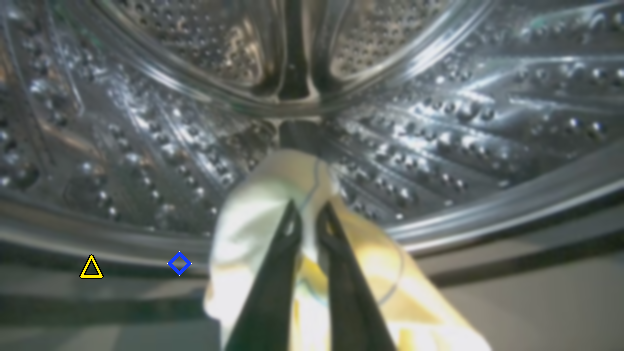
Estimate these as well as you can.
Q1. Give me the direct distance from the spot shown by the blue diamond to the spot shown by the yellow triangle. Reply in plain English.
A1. The distance is about 4.7 centimetres.

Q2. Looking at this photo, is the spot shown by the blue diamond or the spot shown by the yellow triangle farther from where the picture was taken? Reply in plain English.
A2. The spot shown by the blue diamond sits farther back.

